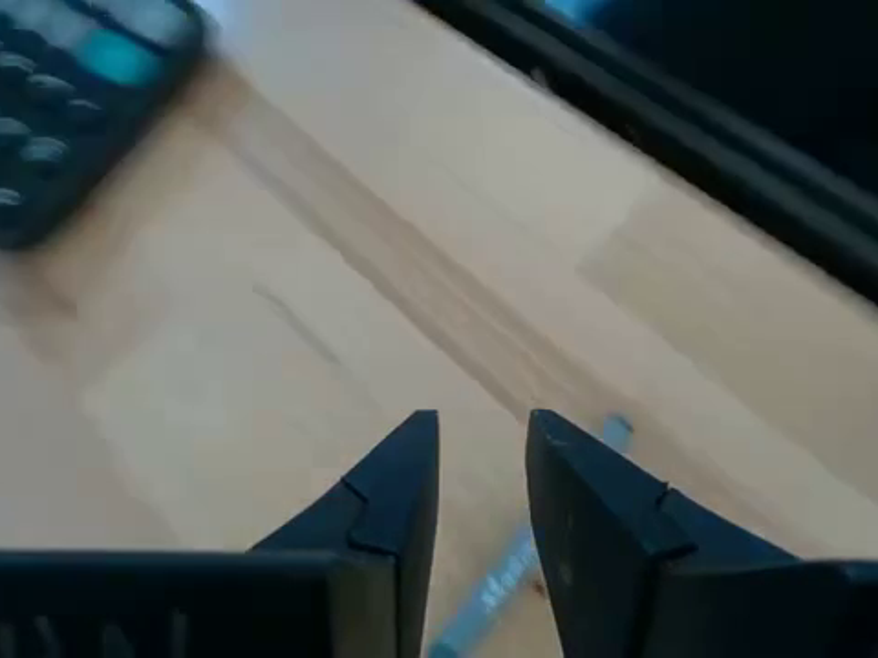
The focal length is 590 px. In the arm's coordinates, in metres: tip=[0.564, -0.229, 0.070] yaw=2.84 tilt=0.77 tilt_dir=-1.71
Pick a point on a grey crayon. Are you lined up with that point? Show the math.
Grey crayon: at (511, 571)
Going straight down, the gripper lands at: (506, 494)
Offset right in the picture ≈ 0.001 m
Offset up in the picture ≈ -0.022 m
Picture right, in the arm's axes = (cos(yaw), sin(yaw)) = (cos(2.84), sin(2.84)) = (-0.955, 0.297)
Picture up, in the arm's axes = (-sin(yaw), cos(yaw)) = (-0.297, -0.955)
Move = offset right * picture right + offset up * picture up = 0.001 * (-0.955, 0.297) + (-0.022) * (-0.297, -0.955) = (0.006, 0.021) m
New position = tip + move = (0.564, -0.229) + (0.006, 0.021) = (0.570, -0.208) m
Length of the move = sqrt(0.006^2 + 0.021^2) = 0.022 m
Lined up (within 0.02 m)? 0.022 >= 0.02, so no
